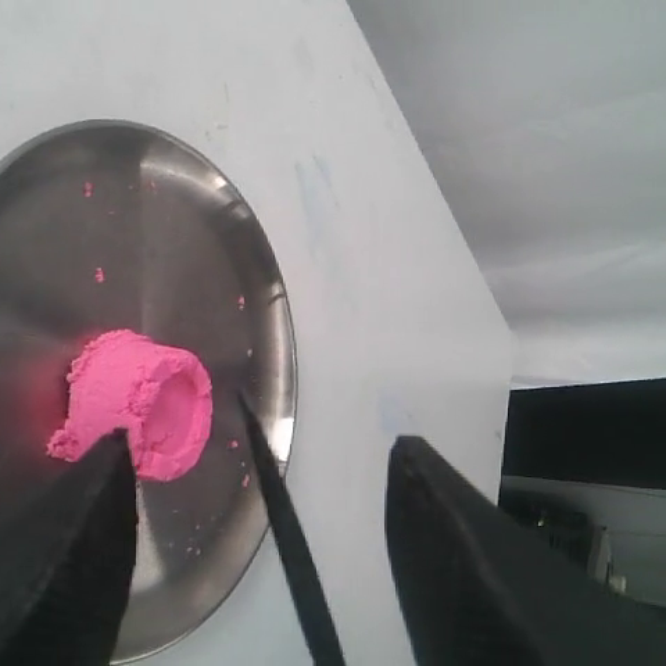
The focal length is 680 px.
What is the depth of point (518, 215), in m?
0.872
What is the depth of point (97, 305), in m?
0.339
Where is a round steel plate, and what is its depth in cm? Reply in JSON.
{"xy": [113, 200], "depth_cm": 35.3}
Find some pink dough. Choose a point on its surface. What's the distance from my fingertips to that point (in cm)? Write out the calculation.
Where the fingertips would meet: pixel (264, 484), depth ≈ 12.0 cm
Pink dough: pixel (138, 385), depth ≈ 30.4 cm
Ahead = object depth - fingertip depth = 30.4 - 12.0 = 18.4 cm
Right of the fingertips ≈ -5.4 cm
Down from the fingertips ≈ 0.5 cm
Total distance = √(ahead² + right² + down²) = √(18.4² + (-5.4)² + 0.5²) = 19.2 cm
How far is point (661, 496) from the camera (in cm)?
238.2
